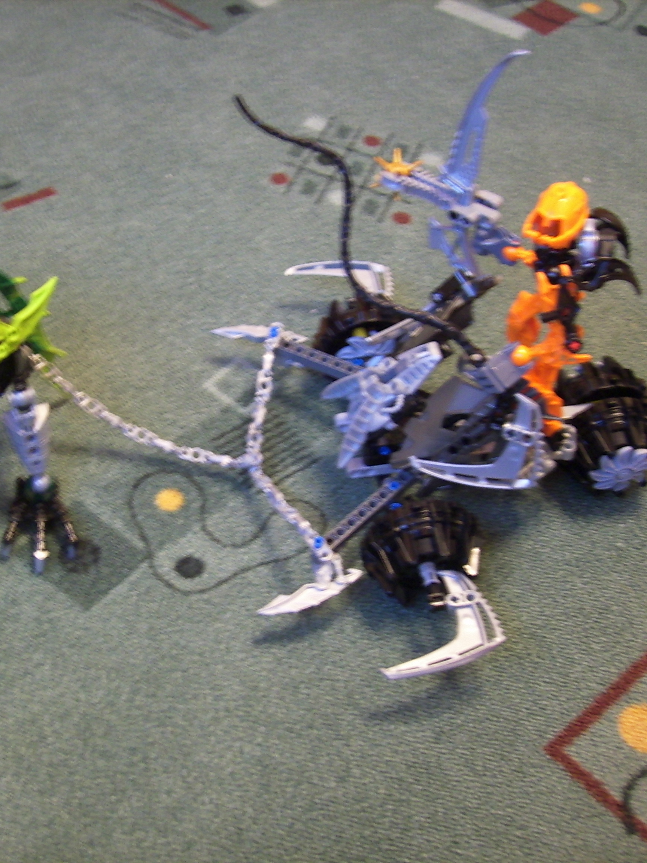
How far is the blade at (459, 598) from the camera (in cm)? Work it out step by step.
Opposite edges: (465, 574), (388, 678)
Real size ≈ 6.1 cm
Size in pixels = √((465 - 388)² + (678 - 574)²) = 129 px
Focal length ≈ 1060 px
Distance from the camera = focal length × real size / size in pixels = 1060 × 6.1 / 129 = 50.1 cm
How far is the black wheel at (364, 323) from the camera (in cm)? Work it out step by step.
Opposite edges: (313, 346), (387, 308)
Real size ≈ 4.9 cm
Size in pixels = √((387 - 313)² + (346 - 308)²) = 83 px
Distance from the camera = focal length × real size / size in pixels = 1060 × 4.9 / 83 = 62.6 cm
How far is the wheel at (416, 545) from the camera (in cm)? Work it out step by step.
Opposite edges: (369, 573), (471, 513)
Real size ≈ 5.9 cm
Size in pixels = √((471 - 369)² + (573 - 513)²) = 118 px
Distance from the camera = focal length × real size / size in pixels = 1060 × 5.9 / 118 = 53.0 cm
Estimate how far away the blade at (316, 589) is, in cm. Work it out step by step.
Opposite edges: (257, 612), (362, 574)
Real size ≈ 5.5 cm
Size in pixels = √((362 - 257)² + (612 - 574)²) = 112 px
Distance from the camera = focal length × real size / size in pixels = 1060 × 5.5 / 112 = 52.1 cm
